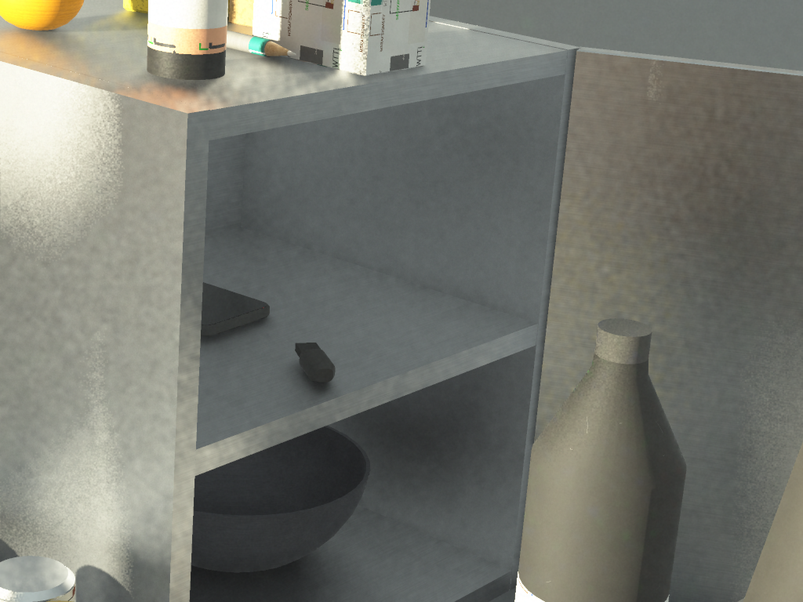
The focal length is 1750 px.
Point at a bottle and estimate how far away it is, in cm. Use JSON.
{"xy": [604, 484], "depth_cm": 95.2}
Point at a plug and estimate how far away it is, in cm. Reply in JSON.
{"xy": [314, 362], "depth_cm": 111.2}
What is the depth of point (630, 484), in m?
0.952
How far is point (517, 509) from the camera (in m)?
1.306
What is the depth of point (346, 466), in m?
1.350
